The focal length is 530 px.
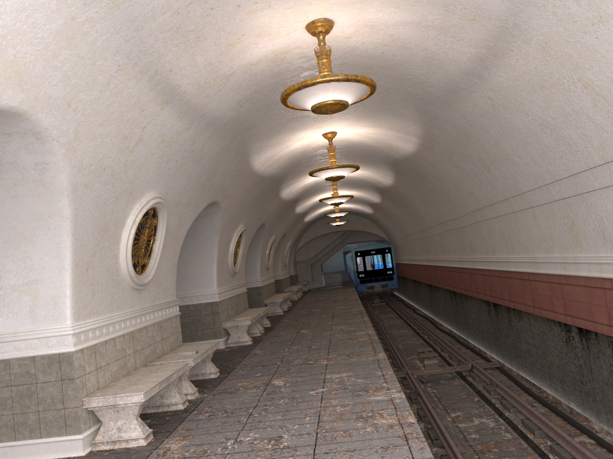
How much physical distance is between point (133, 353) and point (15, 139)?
3.14 m

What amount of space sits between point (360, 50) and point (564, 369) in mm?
5457

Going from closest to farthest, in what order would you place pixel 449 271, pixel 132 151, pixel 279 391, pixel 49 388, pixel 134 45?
1. pixel 134 45
2. pixel 49 388
3. pixel 132 151
4. pixel 279 391
5. pixel 449 271

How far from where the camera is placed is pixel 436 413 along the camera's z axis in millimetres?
8010

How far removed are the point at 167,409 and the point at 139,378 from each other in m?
0.69

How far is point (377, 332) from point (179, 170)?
11.9 m

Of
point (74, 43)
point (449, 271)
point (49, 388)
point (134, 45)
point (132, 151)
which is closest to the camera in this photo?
point (74, 43)

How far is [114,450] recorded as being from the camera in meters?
5.02

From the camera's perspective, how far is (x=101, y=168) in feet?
17.0

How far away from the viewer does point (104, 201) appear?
18.1ft

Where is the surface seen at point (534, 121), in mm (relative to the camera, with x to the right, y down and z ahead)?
(2634, -1250, 6140)

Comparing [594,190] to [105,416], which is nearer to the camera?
[105,416]

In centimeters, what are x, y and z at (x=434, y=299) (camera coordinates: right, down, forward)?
(445, 244, 1839)

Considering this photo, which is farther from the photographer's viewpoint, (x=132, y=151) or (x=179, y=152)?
(x=179, y=152)

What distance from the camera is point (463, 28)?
5.27 metres

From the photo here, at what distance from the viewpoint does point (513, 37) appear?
5.00 m

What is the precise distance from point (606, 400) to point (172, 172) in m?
6.20

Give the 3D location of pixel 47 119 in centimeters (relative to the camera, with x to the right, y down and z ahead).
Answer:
(-198, -85, 407)

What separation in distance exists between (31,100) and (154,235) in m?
3.64

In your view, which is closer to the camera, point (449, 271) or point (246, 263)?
point (449, 271)

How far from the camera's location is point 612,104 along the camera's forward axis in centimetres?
472

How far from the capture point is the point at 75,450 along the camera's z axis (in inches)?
197

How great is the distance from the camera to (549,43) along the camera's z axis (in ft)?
15.6
